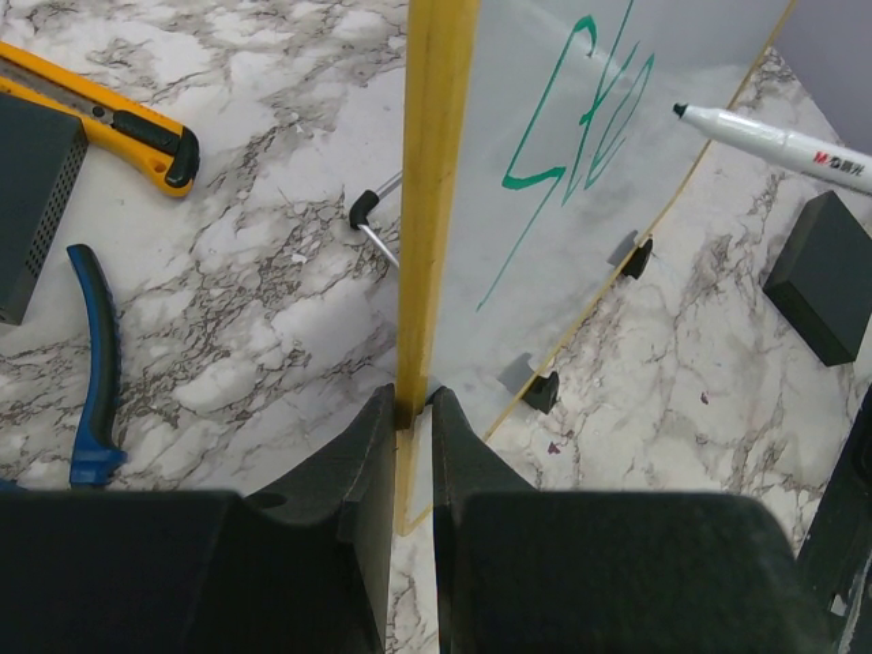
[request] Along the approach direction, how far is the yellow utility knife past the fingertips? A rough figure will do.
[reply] Approx. 7 inches
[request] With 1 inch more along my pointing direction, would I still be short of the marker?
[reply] Yes
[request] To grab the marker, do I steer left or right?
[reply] Right
